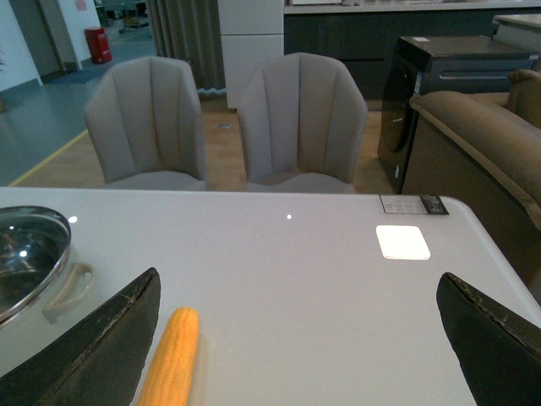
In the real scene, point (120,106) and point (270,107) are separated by 0.56 meters, point to point.
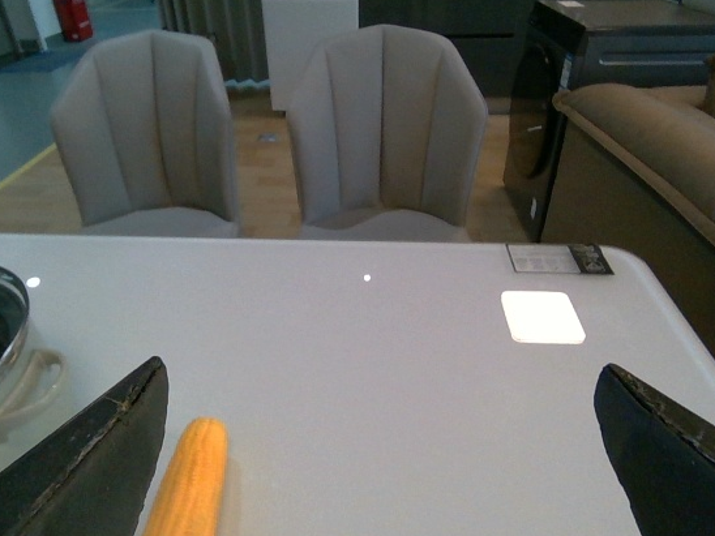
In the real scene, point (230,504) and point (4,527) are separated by 0.41 meters, point to point.
